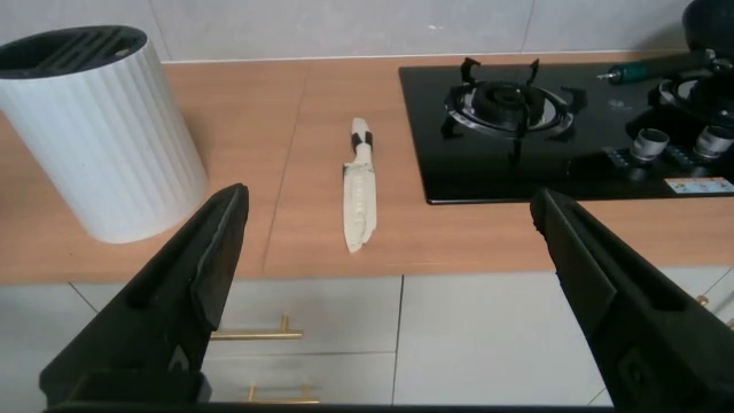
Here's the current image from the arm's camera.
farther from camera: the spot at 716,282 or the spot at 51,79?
The spot at 716,282
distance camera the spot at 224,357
57.3 cm
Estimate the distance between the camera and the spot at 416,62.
80.2 cm
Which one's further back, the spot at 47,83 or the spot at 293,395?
The spot at 293,395
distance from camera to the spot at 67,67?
32.0 cm
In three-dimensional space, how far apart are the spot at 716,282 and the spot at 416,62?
62.0 cm
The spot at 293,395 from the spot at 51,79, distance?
60.6 cm
